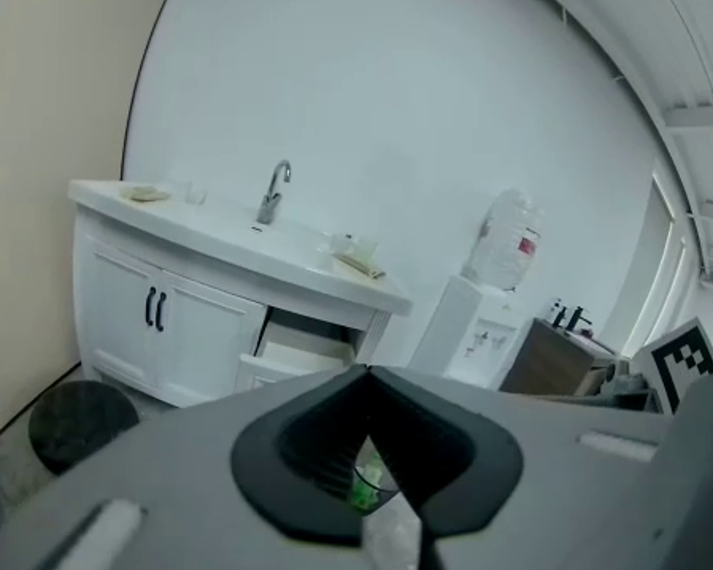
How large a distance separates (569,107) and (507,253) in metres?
1.138

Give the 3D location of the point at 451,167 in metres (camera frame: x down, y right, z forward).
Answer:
(-0.536, 0.441, 0.972)

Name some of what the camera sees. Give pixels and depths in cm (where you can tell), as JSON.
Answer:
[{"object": "panel", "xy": [32, 169]}, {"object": "cabinet", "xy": [200, 343], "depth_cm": 61.4}]

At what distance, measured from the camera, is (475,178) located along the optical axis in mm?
1004

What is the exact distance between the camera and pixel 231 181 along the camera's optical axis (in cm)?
87.7

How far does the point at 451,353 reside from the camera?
1010mm

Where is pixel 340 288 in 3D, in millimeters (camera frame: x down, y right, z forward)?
(8, -37, 562)

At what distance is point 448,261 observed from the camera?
1131 millimetres

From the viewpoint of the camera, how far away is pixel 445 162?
37.84 inches

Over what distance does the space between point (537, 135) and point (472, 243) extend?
2.436 ft

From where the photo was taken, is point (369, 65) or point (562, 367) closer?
point (369, 65)

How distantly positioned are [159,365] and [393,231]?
1.017 m

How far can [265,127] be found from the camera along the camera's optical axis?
2.683ft

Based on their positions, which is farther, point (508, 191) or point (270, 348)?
point (508, 191)

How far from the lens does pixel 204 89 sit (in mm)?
714

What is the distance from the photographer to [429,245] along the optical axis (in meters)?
1.090

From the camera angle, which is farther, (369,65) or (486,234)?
(486,234)

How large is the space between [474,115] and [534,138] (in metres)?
0.417
